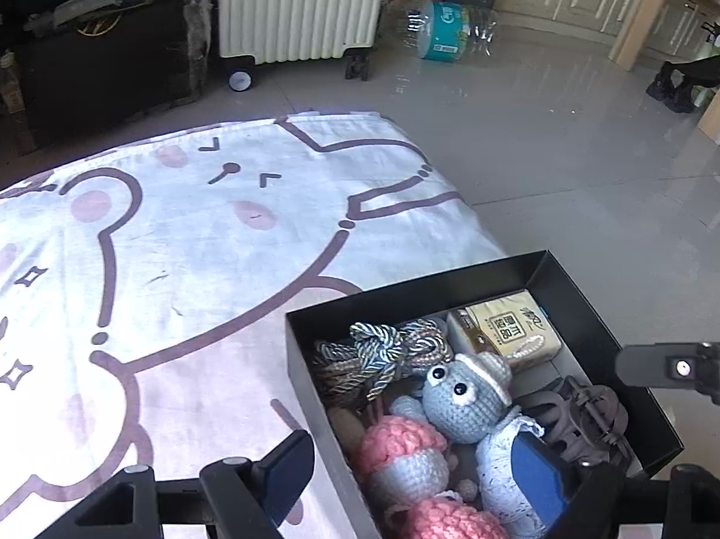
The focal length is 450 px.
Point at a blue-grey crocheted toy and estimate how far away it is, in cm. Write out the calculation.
Position in the image: (465, 400)
Endpoints: (431, 367), (490, 431)
Span in the image = sqrt((490 - 431)**2 + (431 - 367)**2) = 87 px
True span ~ 5.2 cm
Depth = focal length * true span / span in the image = 450 * 5.2 / 87 = 26.9 cm
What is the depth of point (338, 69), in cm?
91.9
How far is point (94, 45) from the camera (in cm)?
52.1
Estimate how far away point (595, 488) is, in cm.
8.6
